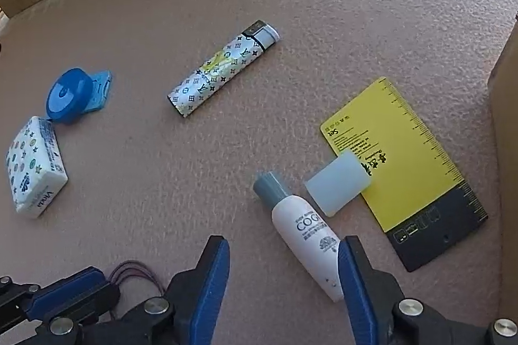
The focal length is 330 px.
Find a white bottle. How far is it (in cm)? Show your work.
Position in the image: (302, 229)
Opposite edges: (288, 246), (322, 219)
Size in the image = sqrt((322 - 288)**2 + (246 - 219)**2) = 43 px
True size ~ 2.0 cm
Distance = focal length * true size / size in the image = 330 * 2.0 / 43 = 15.3 cm
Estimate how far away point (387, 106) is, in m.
0.172
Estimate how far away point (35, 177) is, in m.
0.194
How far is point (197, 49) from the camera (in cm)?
22.3
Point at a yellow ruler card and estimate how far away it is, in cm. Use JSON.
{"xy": [419, 200], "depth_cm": 15.1}
